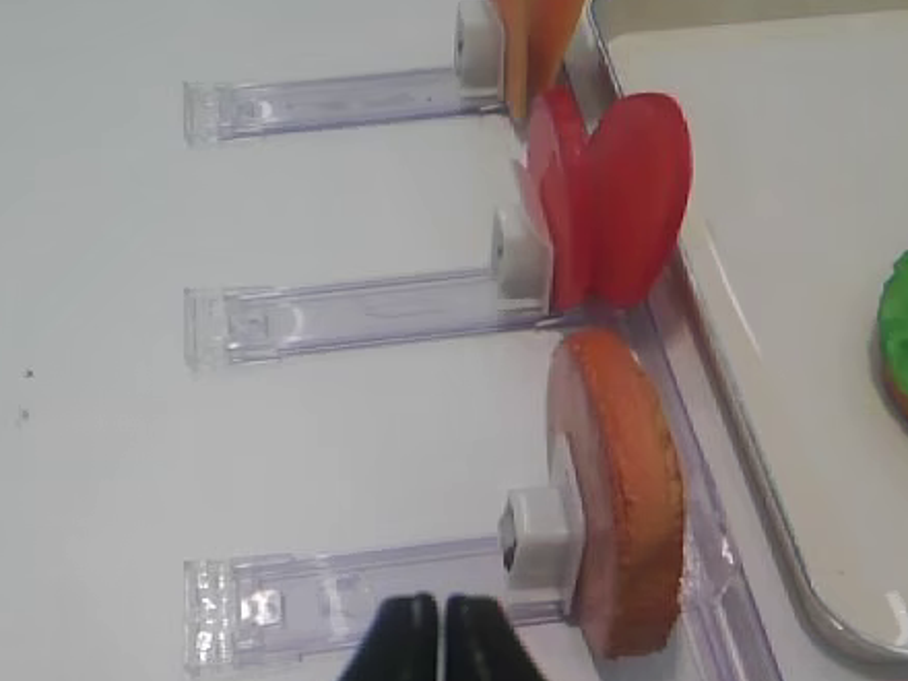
A caption banner slides in from one edge of the photo. From which edge, top or bottom, must it come to cover the cheese at (539,11) before the tomato slices at (613,197)?
=> top
Panning which way, left or right, would carry the tomato slices at (613,197) out of view before it ever reaches the centre?
=> left
